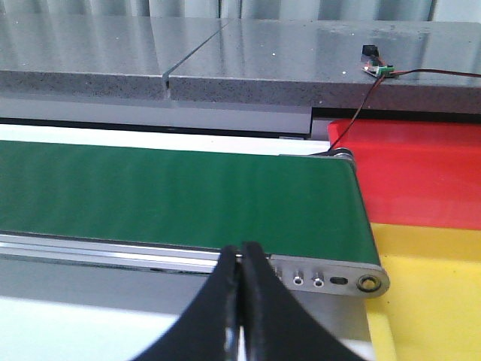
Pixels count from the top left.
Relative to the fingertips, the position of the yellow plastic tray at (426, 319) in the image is lower.
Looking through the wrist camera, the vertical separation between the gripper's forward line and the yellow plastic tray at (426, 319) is 5.5 inches down.
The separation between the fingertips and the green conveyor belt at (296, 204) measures 7.9 inches.
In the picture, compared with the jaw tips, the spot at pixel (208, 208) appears higher.
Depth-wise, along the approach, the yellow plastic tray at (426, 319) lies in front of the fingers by 5.4 inches.
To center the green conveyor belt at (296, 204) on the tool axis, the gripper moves 1.8 inches to the right and 2.5 inches down.
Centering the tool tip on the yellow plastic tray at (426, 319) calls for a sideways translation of 5.6 inches to the right.
